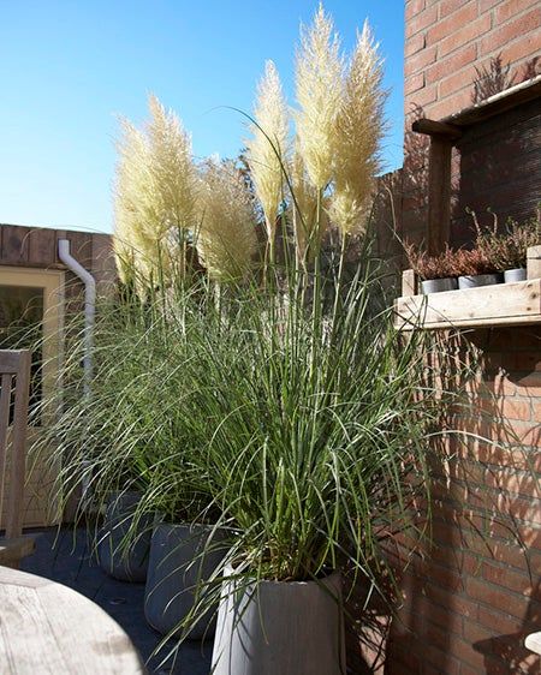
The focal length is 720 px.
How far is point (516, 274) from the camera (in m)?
1.735
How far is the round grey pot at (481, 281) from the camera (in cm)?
182.4
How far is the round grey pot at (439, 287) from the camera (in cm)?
195.6
